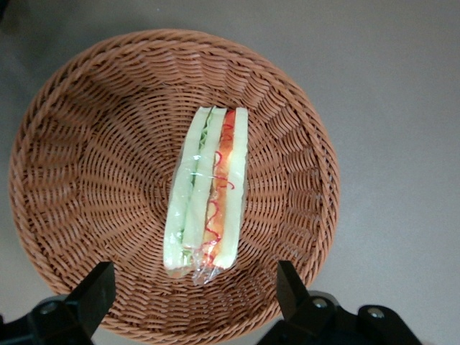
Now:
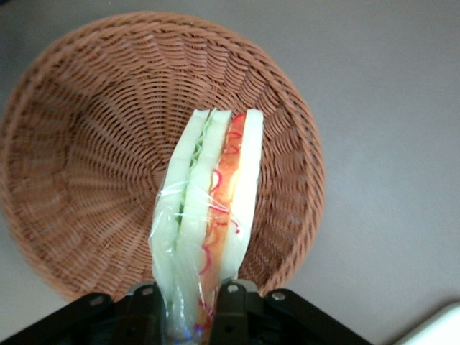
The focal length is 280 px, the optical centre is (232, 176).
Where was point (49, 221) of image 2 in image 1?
[52, 213]
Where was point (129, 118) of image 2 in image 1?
[155, 126]
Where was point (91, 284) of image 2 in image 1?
hidden
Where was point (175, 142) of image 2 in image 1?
hidden
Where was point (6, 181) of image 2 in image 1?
[20, 169]
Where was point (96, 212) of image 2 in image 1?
[101, 212]
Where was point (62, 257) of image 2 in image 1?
[58, 253]
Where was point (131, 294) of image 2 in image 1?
on the gripper
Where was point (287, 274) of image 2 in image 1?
hidden
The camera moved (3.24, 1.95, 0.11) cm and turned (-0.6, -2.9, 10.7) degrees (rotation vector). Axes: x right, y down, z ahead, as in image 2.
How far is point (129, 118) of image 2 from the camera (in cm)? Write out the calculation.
Match in image 1: (155, 126)
Lens distortion: small
With the camera's turn undone = (155, 126) rotated by (0.6, 2.9, -10.7) degrees = (162, 137)
Parallax in x = 162 − 129 = 33 px
Pixels from centre = 162 − 232 = -70 px
Depth = (focal length × move right − pixels from centre × move ahead) / parallax = (280 × 3.24 − (-70) × 0.11) / 33 = (907.2 − (-7.7)) / 33 = 914.9 / 33 = 27.7 cm
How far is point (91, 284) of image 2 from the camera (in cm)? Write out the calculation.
Match in image 1: hidden, so can't triangulate
Estimated depth ≈ 28.1 cm
